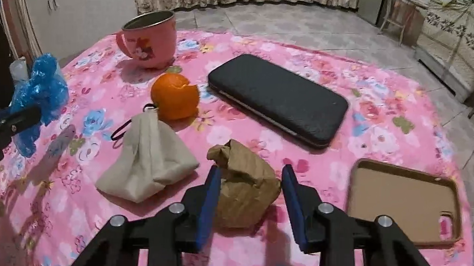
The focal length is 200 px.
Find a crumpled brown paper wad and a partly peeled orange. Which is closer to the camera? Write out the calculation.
Crumpled brown paper wad: at (246, 191), depth ≈ 11.4 cm
Partly peeled orange: at (175, 96), depth ≈ 17.7 cm
Compare the depths: 11.4 < 17.7
Closer: crumpled brown paper wad
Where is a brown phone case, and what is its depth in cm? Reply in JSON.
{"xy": [405, 201], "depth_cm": 13.2}
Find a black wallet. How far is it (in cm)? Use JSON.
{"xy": [276, 105], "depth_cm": 19.8}
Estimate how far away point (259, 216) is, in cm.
11.8
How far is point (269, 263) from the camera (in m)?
0.110
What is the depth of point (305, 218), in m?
0.072
